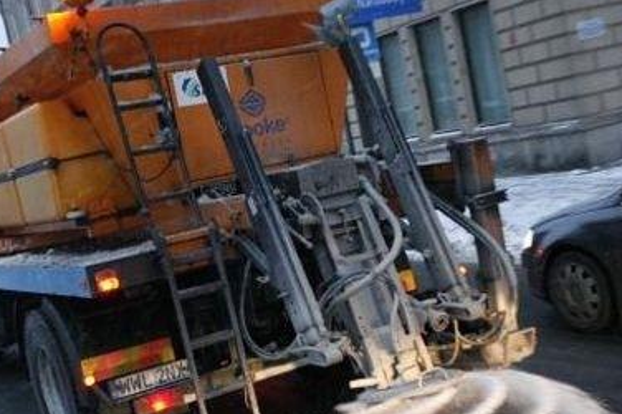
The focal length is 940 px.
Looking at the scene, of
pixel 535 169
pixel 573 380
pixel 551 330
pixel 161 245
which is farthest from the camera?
pixel 535 169

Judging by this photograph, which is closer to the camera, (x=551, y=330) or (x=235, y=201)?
(x=235, y=201)

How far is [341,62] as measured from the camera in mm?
6523

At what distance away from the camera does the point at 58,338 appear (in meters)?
5.93

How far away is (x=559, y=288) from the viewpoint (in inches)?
289

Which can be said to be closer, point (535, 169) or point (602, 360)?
point (602, 360)

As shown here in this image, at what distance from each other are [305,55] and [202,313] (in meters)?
2.05

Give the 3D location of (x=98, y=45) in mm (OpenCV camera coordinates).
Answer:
(-1254, -950, 5583)

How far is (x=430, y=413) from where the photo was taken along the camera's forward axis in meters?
5.87

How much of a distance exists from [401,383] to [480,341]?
65 cm

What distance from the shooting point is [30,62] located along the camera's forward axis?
605 cm

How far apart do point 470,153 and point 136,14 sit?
2.27 metres

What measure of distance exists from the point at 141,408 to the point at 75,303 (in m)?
0.84

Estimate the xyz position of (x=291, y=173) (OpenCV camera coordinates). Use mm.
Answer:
(-113, -199, 5578)

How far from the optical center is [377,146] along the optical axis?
607 centimetres

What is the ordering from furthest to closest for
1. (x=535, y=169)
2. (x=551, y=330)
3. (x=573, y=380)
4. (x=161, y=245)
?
1. (x=535, y=169)
2. (x=551, y=330)
3. (x=573, y=380)
4. (x=161, y=245)

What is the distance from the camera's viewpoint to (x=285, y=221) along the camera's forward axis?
217 inches

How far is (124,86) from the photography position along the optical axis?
595cm

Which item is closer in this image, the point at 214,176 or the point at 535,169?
the point at 214,176

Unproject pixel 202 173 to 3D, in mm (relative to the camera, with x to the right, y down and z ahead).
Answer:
(-719, -224, 6243)

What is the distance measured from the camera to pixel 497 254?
5.59 metres

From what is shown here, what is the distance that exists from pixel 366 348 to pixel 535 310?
144 inches

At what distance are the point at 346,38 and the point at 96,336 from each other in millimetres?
2492
